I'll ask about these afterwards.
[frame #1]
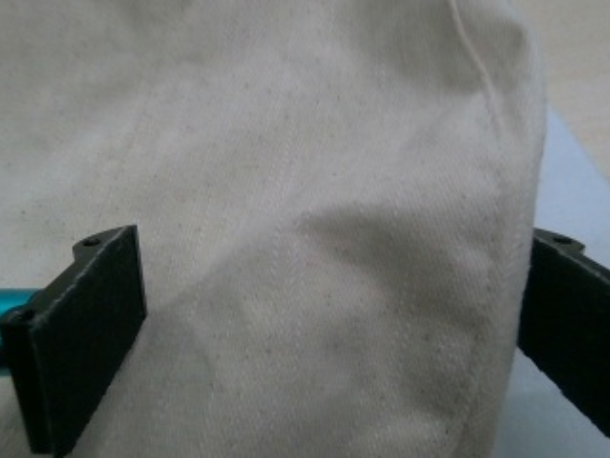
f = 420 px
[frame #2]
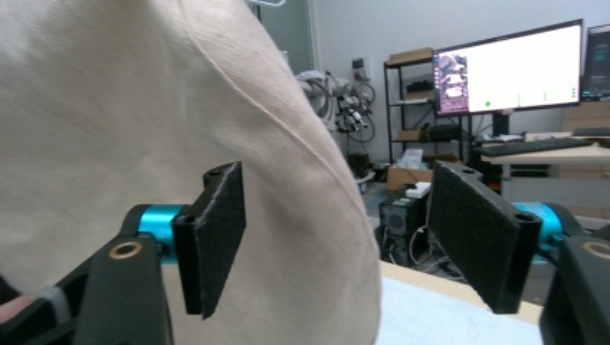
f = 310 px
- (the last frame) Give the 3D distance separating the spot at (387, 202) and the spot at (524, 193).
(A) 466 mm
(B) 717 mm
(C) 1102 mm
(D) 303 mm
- B
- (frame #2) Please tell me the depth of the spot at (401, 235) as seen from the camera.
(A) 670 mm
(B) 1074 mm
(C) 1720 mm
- C
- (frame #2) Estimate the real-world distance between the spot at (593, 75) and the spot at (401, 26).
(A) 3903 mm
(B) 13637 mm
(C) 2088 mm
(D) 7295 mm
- C
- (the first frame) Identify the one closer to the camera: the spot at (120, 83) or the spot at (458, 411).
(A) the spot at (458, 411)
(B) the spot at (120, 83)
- A
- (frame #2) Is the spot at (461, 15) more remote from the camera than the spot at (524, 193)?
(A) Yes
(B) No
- A
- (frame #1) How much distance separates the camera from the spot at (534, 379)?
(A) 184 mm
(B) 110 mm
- B
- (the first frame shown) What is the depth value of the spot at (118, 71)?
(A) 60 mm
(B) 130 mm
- B
